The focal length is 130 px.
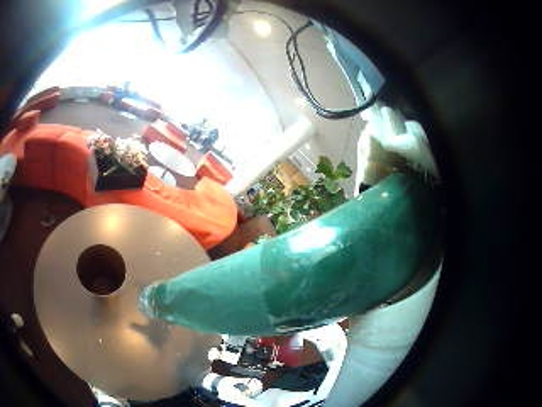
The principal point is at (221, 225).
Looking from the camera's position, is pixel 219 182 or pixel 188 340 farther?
pixel 219 182

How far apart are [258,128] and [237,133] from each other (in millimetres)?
780

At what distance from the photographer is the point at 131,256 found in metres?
0.46

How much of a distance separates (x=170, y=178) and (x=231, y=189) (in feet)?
4.85

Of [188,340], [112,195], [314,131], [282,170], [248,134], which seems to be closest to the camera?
[188,340]

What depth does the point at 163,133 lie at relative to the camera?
238.0 centimetres

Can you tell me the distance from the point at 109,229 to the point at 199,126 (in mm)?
5180

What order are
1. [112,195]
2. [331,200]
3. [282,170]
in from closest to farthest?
1. [112,195]
2. [331,200]
3. [282,170]

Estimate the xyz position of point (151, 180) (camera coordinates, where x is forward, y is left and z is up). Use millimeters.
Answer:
(1318, 797, 526)

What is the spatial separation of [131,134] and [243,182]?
3.06 meters

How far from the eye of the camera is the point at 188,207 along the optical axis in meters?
1.54

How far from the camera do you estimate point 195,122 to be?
12.696 feet

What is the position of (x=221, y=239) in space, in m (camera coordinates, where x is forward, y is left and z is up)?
(1.657, -0.012, -0.188)

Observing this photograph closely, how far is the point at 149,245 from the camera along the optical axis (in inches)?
22.09

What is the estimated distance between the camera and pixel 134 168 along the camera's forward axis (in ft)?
2.70

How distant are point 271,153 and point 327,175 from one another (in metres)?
1.72

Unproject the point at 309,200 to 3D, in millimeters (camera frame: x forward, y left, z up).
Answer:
(1630, -1326, 370)

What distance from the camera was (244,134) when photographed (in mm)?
4067

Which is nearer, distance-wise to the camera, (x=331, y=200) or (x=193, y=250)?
(x=193, y=250)

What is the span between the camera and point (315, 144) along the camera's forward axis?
254.9 centimetres

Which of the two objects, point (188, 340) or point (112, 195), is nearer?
point (188, 340)

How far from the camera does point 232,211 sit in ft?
8.06

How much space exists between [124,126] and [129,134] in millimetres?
533
